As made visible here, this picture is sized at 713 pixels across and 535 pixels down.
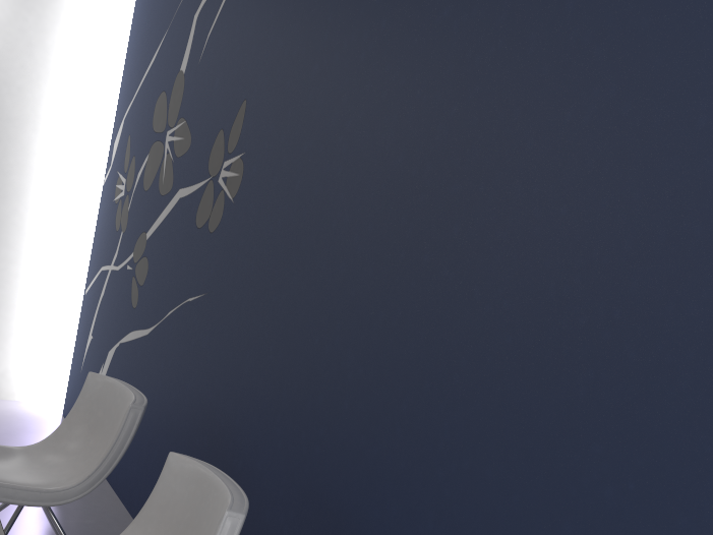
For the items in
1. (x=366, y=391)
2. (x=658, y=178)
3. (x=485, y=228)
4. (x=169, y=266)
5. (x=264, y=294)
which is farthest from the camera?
(x=169, y=266)

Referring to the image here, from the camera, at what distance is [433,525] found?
87.1 inches

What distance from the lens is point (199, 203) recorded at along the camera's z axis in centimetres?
413

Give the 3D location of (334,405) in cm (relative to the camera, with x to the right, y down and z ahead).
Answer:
(-7, 42, 274)

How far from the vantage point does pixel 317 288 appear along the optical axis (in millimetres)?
2960

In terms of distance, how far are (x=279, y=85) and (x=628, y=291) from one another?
2.07m

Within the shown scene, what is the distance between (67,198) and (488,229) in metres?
4.51

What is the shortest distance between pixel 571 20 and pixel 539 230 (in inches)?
18.9

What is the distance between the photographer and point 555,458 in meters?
1.87

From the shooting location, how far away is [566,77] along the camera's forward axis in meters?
2.03

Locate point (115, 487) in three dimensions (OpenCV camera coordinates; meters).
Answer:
(-1.24, 1.13, 4.64)

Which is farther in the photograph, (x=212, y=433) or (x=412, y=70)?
(x=212, y=433)

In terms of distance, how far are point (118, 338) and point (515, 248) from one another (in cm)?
340

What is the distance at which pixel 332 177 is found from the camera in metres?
2.99

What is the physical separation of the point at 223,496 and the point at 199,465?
0.23 metres

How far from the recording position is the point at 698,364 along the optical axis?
160cm

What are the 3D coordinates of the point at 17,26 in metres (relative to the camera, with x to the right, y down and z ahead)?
(-2.16, -1.53, 5.82)

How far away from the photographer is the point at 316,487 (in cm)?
276

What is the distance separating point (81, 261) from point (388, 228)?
407 cm

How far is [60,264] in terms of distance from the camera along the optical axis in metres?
6.12

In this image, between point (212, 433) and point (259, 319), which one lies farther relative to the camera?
point (212, 433)

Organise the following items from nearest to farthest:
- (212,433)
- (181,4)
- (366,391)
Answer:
1. (366,391)
2. (212,433)
3. (181,4)

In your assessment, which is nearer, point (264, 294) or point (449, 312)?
point (449, 312)
